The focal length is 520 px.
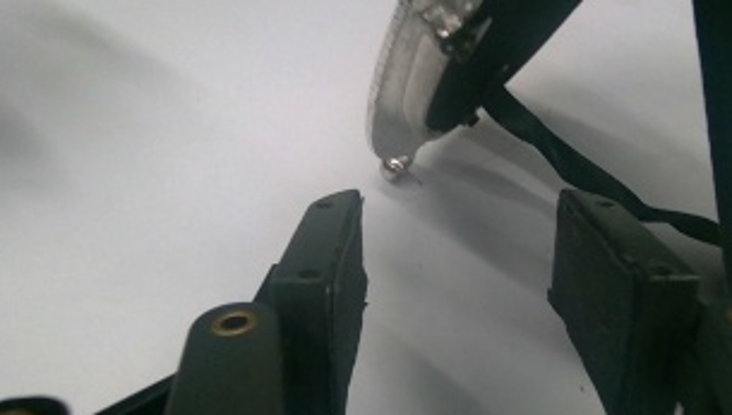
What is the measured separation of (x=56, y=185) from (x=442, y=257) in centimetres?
14.2

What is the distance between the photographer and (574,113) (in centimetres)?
19.5

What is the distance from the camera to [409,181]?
0.597ft

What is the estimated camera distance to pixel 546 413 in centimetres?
12.8

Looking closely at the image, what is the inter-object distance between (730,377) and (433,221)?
0.12 m

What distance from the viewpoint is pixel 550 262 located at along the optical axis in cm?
15.5

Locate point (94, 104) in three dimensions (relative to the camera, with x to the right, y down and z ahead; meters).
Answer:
(-0.112, -0.043, 0.227)

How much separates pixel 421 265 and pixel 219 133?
0.10 m

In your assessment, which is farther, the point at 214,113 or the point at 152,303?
the point at 214,113

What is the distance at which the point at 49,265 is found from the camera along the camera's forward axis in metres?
0.17

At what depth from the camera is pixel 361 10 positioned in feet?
0.84

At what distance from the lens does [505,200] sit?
0.566 feet

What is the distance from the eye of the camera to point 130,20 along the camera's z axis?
26.7 centimetres

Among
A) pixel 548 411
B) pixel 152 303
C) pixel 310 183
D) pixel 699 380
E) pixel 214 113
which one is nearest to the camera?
pixel 699 380

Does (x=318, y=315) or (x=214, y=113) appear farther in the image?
(x=214, y=113)

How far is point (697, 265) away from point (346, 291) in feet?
0.41

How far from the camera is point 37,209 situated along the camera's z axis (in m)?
0.19

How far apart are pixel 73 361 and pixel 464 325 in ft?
0.36

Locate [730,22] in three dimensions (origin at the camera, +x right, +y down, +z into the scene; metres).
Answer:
(0.075, -0.038, 0.099)

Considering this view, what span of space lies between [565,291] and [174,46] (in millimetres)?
219

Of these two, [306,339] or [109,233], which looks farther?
[109,233]

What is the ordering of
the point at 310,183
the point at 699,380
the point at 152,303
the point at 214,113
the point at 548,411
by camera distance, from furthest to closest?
the point at 214,113, the point at 310,183, the point at 152,303, the point at 548,411, the point at 699,380

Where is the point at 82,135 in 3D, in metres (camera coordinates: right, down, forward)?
(-0.110, -0.028, 0.214)
